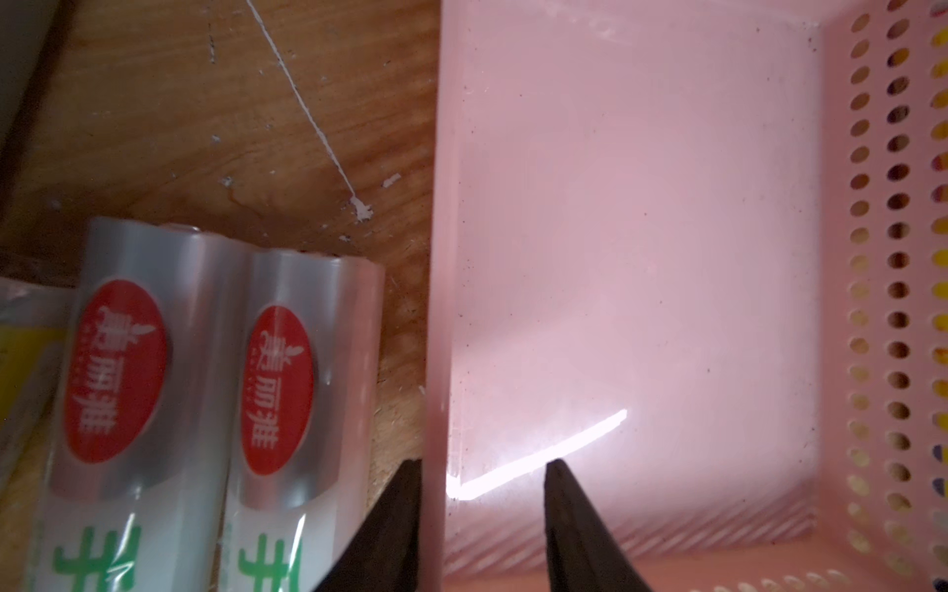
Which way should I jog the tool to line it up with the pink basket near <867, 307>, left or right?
right

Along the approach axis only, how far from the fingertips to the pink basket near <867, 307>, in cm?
9.5

